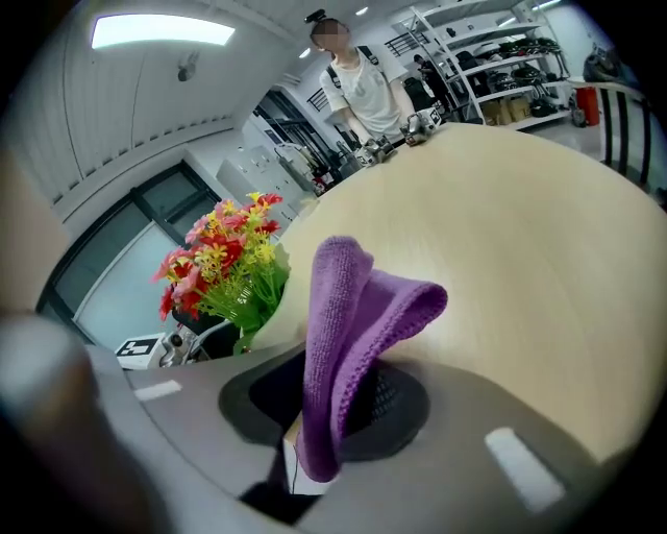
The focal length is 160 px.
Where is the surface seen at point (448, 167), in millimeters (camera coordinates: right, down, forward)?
(267, -222, 270)

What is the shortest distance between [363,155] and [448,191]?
59.1 cm

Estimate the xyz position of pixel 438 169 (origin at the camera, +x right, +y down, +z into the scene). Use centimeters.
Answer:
(25.4, -22.7, 29.2)

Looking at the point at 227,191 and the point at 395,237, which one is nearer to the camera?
the point at 395,237

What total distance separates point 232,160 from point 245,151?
0.337m

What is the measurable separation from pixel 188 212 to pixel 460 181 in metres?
2.992

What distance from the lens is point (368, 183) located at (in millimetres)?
540

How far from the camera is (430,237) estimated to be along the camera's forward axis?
0.193 meters

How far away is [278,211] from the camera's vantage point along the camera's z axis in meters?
2.170

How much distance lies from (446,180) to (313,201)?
0.659m

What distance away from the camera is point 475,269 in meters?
0.125

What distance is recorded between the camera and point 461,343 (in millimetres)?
98

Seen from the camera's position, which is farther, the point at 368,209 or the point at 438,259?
the point at 368,209

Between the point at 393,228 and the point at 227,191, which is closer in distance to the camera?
the point at 393,228

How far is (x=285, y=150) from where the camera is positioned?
2.895 meters

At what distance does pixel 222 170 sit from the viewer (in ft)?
5.899

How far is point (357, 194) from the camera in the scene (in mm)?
522
